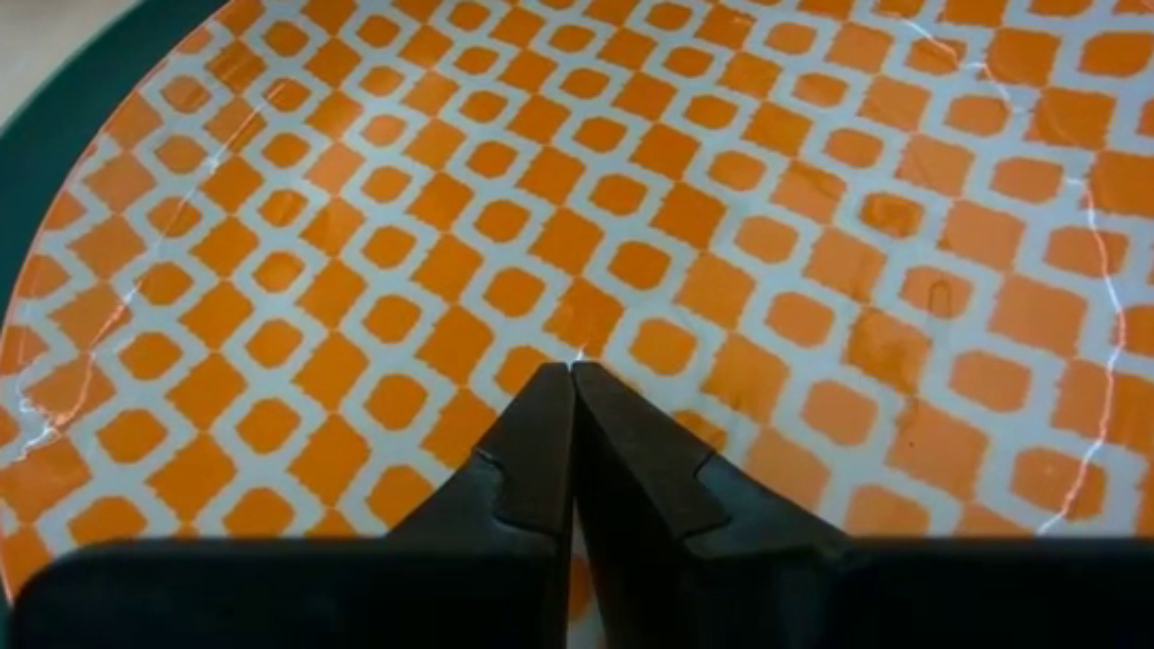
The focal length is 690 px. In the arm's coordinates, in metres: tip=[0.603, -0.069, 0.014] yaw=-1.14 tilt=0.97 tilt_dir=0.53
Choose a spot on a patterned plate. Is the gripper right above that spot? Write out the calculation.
Patterned plate: pixel (728, 138)
Going straight down, the gripper lands at: (579, 423)
Gap right in the image ≈ 0.035 m
Gap up in the image ≈ 0.060 m
Image right, in the arm's axes = (cos(yaw), sin(yaw)) = (cos(-1.14), sin(-1.14)) = (0.418, -0.909)
Image up, in the arm's axes = (-sin(yaw), cos(yaw)) = (0.909, 0.418)
Move = gap right * image right + gap up * image up = 0.035 * (0.418, -0.909) + 0.060 * (0.909, 0.418) = (0.069, -0.007) m
New position = tip + move = (0.603, -0.069) + (0.069, -0.007) = (0.672, -0.076) m
Length of the move = sqrt(0.069^2 + (-0.007)^2) = 0.069 m
Lined up (within 0.02 m)? 0.069 >= 0.02, so no
